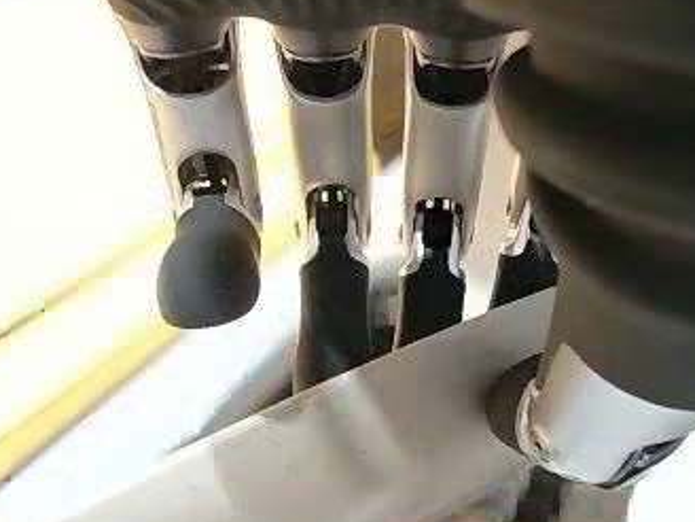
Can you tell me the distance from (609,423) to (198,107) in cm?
9.2

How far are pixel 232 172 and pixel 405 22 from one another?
59 mm

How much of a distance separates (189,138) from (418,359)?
0.06 meters

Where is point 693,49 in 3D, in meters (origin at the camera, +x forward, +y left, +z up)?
(0.053, -0.026, 0.016)

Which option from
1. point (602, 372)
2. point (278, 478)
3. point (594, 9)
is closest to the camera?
point (594, 9)

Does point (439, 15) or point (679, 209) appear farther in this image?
point (439, 15)

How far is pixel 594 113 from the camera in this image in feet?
0.20

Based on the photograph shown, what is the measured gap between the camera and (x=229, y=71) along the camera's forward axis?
5.08 inches

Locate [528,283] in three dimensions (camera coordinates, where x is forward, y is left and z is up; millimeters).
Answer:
(167, -46, -6)

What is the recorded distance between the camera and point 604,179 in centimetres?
6.3

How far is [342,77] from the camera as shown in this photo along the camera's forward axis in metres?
0.15

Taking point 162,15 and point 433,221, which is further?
point 433,221

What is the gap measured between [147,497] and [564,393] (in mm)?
85

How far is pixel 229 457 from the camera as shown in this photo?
131mm

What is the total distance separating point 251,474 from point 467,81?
89mm

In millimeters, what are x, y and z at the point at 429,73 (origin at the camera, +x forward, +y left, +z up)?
(136, -16, 36)

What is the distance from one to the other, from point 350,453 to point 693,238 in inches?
3.45

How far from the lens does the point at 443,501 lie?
0.14m

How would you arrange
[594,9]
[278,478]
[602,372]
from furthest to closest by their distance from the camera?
[278,478] > [602,372] > [594,9]

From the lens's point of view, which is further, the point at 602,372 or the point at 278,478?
the point at 278,478

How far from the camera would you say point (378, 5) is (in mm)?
91

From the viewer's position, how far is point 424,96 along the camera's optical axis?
14.0 cm

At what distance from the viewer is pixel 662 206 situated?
0.198 ft
